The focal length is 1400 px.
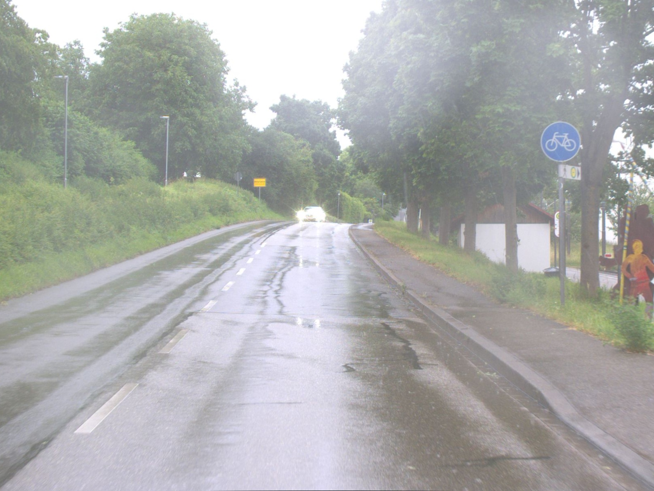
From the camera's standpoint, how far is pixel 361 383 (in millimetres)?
13339

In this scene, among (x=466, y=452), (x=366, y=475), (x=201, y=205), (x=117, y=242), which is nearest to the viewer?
(x=366, y=475)

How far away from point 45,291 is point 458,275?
434 inches

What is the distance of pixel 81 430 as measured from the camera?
33.5 ft

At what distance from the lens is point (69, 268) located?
29850 mm

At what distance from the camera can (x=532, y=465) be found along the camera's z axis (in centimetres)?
894

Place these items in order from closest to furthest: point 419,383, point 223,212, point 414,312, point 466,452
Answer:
point 466,452 < point 419,383 < point 414,312 < point 223,212

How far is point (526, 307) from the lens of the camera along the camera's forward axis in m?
22.6

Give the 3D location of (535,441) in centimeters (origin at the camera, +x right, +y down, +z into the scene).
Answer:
(148, 138, 993)

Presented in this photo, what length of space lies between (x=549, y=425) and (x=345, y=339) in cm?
742

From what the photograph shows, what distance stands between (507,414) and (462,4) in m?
14.4

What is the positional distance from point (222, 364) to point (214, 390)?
2.18 m

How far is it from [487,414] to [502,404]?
838 mm

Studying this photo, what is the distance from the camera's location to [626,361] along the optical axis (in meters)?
14.5

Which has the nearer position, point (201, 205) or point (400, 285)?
point (400, 285)

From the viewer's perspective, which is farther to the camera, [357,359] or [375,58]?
[375,58]

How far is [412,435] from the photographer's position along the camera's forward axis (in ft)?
33.0

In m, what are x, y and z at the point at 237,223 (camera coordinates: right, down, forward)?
(-5.05, -1.25, 79.05)

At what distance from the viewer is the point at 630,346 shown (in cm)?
1513

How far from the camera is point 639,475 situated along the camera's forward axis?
865cm

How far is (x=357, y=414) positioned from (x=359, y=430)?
0.78 meters

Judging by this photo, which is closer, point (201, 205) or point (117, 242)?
point (117, 242)

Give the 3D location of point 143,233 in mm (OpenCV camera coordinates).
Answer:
(-6126, -391, 46770)
